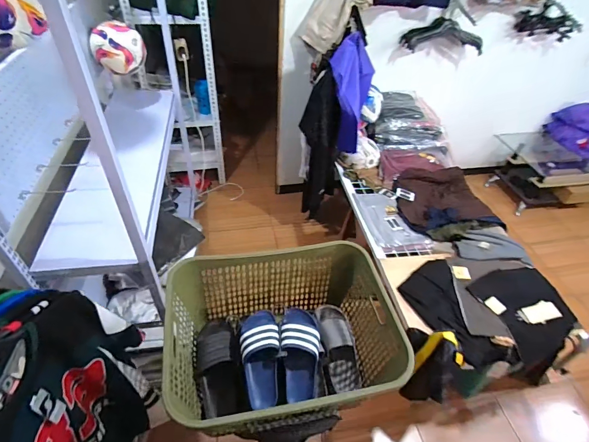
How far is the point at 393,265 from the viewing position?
137.2 cm

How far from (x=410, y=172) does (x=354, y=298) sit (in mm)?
967

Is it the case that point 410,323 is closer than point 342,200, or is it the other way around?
point 410,323

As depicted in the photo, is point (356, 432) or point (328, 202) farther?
point (328, 202)

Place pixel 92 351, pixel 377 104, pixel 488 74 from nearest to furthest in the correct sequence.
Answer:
pixel 92 351, pixel 377 104, pixel 488 74

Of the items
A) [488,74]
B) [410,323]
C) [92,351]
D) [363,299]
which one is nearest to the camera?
[92,351]

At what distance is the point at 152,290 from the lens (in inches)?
43.22

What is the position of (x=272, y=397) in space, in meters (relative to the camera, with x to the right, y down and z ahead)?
(-0.054, 0.445, 0.881)

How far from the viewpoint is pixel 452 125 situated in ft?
7.491

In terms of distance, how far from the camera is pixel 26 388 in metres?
0.647

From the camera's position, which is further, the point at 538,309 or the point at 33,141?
the point at 538,309

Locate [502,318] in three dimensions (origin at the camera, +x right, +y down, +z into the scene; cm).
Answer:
(72.0, 33.6, 120.8)

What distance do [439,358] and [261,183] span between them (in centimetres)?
183.2

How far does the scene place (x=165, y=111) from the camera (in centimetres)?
170.4

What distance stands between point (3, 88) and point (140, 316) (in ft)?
3.140

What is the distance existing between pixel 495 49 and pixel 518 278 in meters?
1.370

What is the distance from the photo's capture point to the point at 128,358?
3.042 feet

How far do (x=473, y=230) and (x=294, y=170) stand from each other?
1032 millimetres

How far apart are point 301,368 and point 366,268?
31.8 cm

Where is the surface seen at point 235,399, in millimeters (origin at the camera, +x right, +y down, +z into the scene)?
(-153, 466, 911)

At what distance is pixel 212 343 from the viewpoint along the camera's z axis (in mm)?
950

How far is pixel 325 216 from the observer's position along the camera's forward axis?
2.163 metres

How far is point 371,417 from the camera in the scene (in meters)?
1.427
